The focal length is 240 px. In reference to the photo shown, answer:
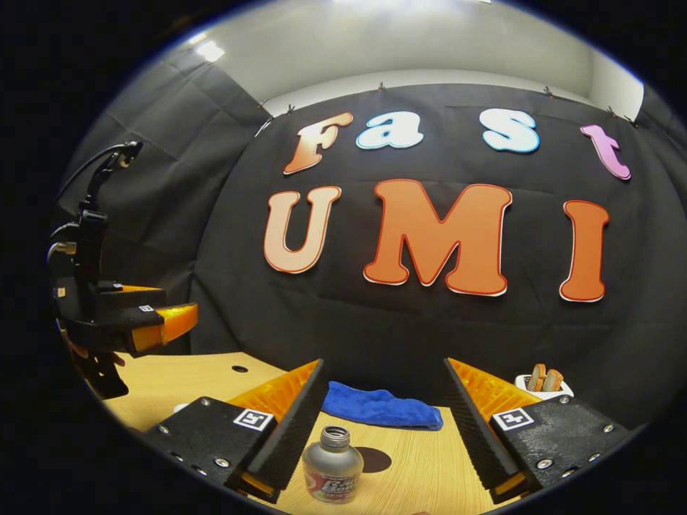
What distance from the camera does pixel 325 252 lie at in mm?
587

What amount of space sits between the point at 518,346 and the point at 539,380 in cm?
10.8

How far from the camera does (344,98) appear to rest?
2.768 feet

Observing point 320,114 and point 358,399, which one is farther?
point 320,114

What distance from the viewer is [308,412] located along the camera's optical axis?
0.097 meters

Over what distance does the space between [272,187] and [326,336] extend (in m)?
0.608

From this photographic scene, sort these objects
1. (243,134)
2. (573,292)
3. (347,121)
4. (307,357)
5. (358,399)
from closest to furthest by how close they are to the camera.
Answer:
(573,292)
(358,399)
(307,357)
(347,121)
(243,134)

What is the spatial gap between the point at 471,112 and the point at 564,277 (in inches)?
24.52

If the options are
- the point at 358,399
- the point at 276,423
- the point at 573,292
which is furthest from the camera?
the point at 358,399

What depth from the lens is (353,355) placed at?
0.510 meters

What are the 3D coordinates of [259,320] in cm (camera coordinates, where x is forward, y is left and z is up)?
(65.4, 26.6, -21.5)

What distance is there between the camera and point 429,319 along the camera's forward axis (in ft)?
1.466

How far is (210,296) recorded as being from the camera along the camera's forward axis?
77.0 centimetres

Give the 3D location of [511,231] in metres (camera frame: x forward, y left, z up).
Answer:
(0.386, -0.347, 0.066)

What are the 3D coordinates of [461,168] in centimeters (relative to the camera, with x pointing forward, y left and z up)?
(47.5, -28.0, 25.6)

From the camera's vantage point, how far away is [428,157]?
527mm

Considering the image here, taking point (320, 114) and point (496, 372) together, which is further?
point (320, 114)

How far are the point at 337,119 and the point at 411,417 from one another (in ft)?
3.634

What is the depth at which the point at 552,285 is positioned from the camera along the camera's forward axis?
31.9 cm

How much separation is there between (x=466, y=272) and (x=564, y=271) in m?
0.229

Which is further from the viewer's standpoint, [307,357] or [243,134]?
[243,134]

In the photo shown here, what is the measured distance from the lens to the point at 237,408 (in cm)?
7.3

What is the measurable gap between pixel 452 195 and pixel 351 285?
1.102 ft
